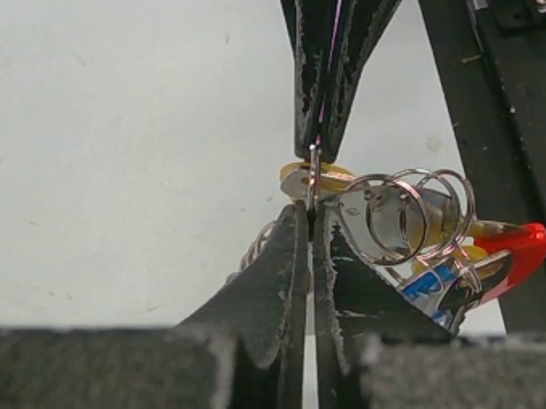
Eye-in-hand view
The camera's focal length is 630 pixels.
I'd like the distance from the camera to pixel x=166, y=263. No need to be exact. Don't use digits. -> Four hundred fifty-three millimetres
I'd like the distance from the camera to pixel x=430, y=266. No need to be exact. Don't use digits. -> One hundred eighty-five millimetres
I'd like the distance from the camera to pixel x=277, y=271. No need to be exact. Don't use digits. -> One hundred three millimetres
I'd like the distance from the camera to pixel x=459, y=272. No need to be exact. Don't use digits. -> One hundred ninety millimetres
